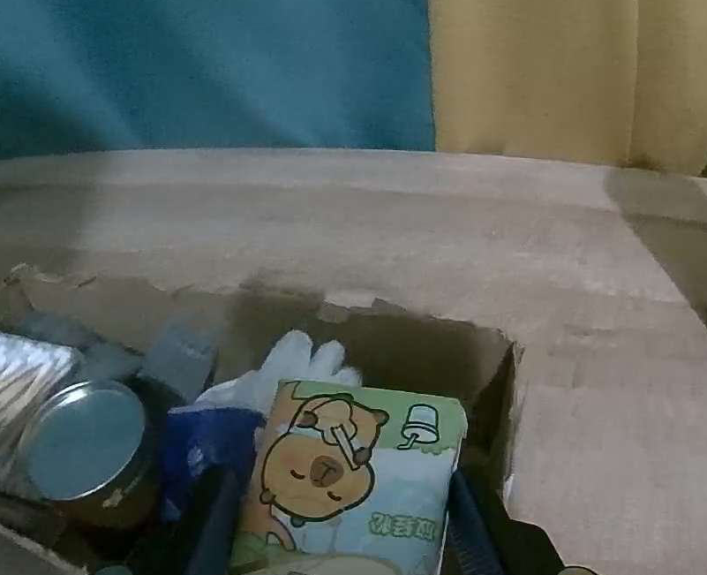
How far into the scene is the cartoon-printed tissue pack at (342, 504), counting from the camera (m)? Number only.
0.107
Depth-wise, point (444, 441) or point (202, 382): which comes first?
point (444, 441)
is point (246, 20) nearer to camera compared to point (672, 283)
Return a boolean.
False
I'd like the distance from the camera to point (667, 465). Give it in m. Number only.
0.208
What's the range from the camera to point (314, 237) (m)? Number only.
0.368
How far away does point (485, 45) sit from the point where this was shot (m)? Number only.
0.367
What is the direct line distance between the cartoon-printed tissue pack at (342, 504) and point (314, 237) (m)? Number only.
0.274
